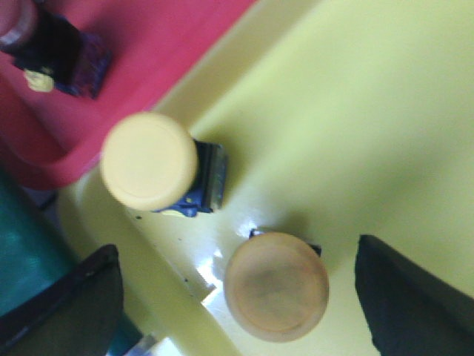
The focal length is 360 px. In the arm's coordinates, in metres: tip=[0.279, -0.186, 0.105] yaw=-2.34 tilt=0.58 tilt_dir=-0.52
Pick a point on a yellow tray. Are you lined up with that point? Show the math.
Yellow tray: pixel (338, 103)
Going straight down, the gripper lands at: (251, 266)
Error right in the image ≈ 0.042 m
Error up in the image ≈ 0.086 m
Image right, in the arm's axes = (cos(yaw), sin(yaw)) = (cos(-2.34), sin(-2.34)) = (-0.696, -0.718)
Image up, in the arm's axes = (-sin(yaw), cos(yaw)) = (0.718, -0.696)
Move = error right × image right + error up × image up = 0.042 × (-0.696, -0.718) + 0.086 × (0.718, -0.696) = (0.033, -0.090) m
Target = tip + move = (0.279, -0.186) + (0.033, -0.090) = (0.312, -0.276) m
Length of the move = √(0.033² + (-0.090)²) = 0.096 m
Lined up (within 0.02 m)? 0.096 ≥ 0.02, so no
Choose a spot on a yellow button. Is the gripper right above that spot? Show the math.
Yellow button: pixel (149, 163)
Going straight down, the gripper lands at: (251, 266)
Error right in the image ≈ -0.038 m
Error up in the image ≈ 0.039 m
Image right, in the arm's axes = (cos(yaw), sin(yaw)) = (cos(-2.34), sin(-2.34)) = (-0.696, -0.718)
Image up, in the arm's axes = (-sin(yaw), cos(yaw)) = (0.718, -0.696)
Move = error right × image right + error up × image up = -0.038 × (-0.696, -0.718) + 0.039 × (0.718, -0.696) = (0.054, 0.000) m
Target = tip + move = (0.279, -0.186) + (0.054, 0.000) = (0.333, -0.186) m
Length of the move = √(0.054² + 0.000²) = 0.054 m
Lined up (within 0.02 m)? 0.054 ≥ 0.02, so no
